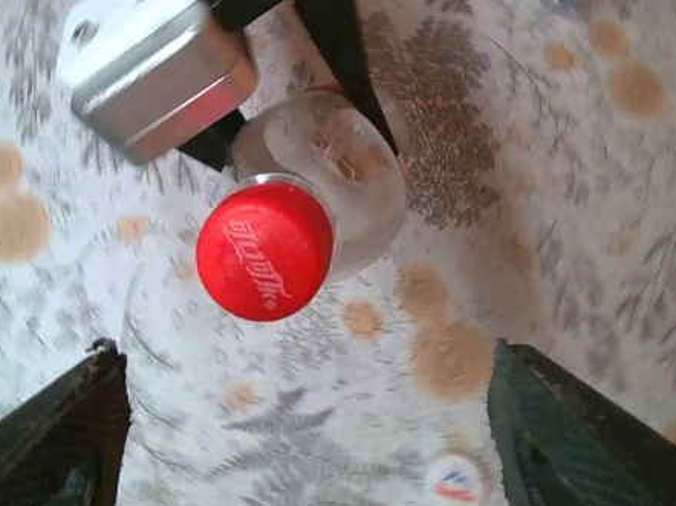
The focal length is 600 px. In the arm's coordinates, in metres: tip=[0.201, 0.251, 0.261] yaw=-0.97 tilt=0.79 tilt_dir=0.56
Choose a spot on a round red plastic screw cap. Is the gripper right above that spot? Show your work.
Round red plastic screw cap: at (265, 249)
Where the gripper would land: (289, 373)
Gap right in the picture ≈ -0.008 m
Gap up in the picture ≈ 0.026 m
Picture right, in the arm's axes = (cos(yaw), sin(yaw)) = (cos(-0.97), sin(-0.97)) = (0.565, -0.825)
Picture up, in the arm's axes = (-sin(yaw), cos(yaw)) = (0.825, 0.565)
Move = gap right · picture right + gap up · picture up = -0.008 · (0.565, -0.825) + 0.026 · (0.825, 0.565) = (0.017, 0.021) m
Goal = tip + move = (0.201, 0.251) + (0.017, 0.021) = (0.218, 0.272) m
Distance to move = √(0.017² + 0.021²) = 0.027 m
Lined up (within 0.02 m)? 0.027 ≥ 0.02, so no
